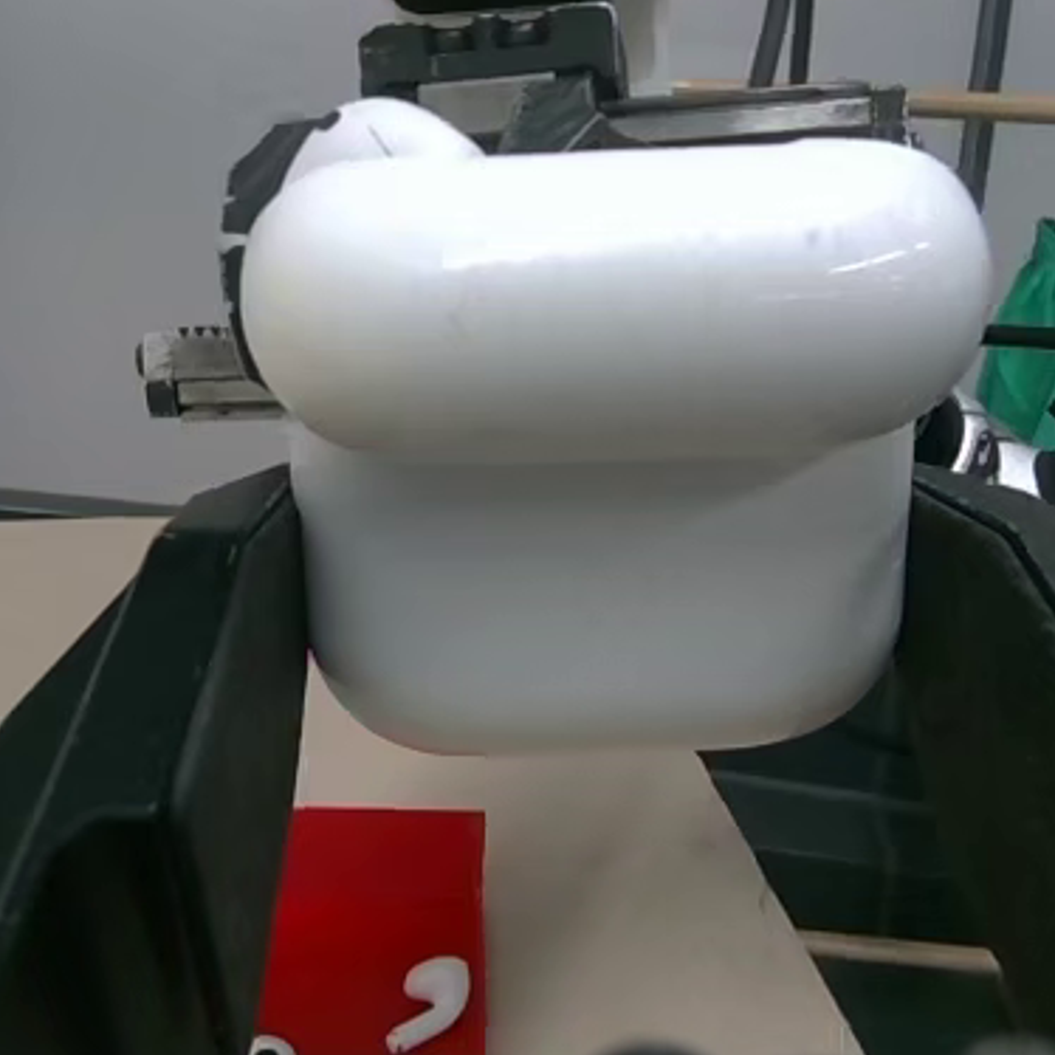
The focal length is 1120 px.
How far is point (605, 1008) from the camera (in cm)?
28.3
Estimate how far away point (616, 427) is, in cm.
7.4
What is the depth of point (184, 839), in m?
0.06
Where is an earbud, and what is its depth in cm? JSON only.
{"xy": [438, 983], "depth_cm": 28.9}
